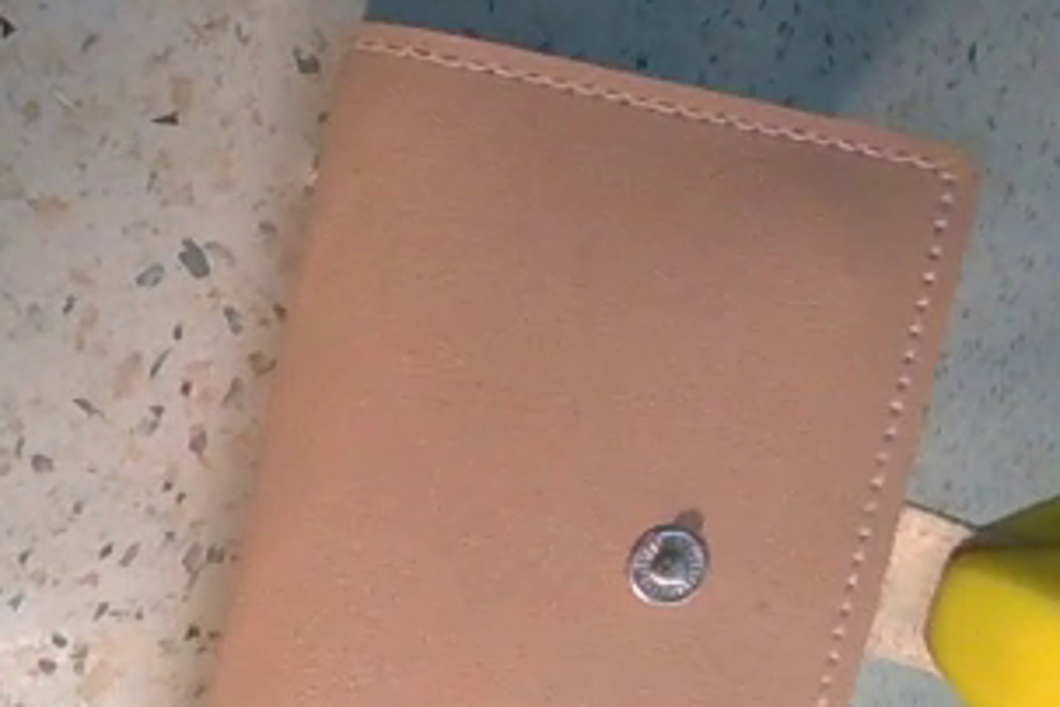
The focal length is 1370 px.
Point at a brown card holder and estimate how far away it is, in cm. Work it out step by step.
Position in the image: (606, 309)
Opposite edges: (263, 461), (875, 593)
Size in pixels = √((875 - 263)² + (593 - 461)²) = 626 px
Real size ≈ 7.3 cm
Distance from the camera = focal length × real size / size in pixels = 1370 × 7.3 / 626 = 16.0 cm
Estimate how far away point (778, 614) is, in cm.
15.7
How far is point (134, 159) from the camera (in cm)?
14.4
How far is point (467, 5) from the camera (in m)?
0.17
